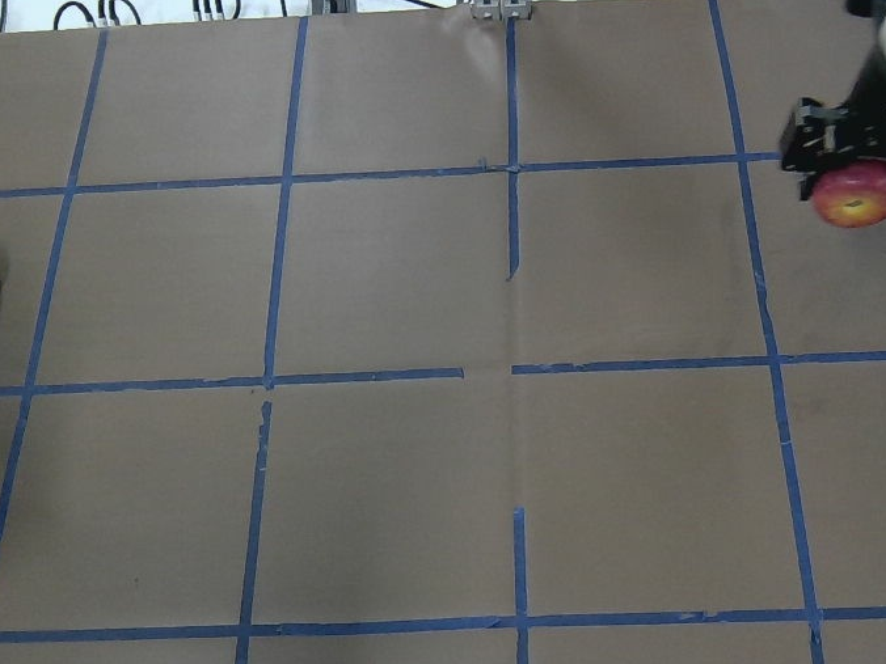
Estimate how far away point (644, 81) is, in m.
1.023
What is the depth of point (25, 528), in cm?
84.3
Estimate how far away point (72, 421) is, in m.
0.890
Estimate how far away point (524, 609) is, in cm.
79.0
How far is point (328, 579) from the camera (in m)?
0.808
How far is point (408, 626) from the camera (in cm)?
79.0
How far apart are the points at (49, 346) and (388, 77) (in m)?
0.469
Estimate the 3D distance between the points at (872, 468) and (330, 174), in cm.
62.3
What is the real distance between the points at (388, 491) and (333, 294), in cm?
22.4
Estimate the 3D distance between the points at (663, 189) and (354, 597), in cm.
51.5
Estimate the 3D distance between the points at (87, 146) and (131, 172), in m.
0.074
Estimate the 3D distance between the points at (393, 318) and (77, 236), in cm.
36.5
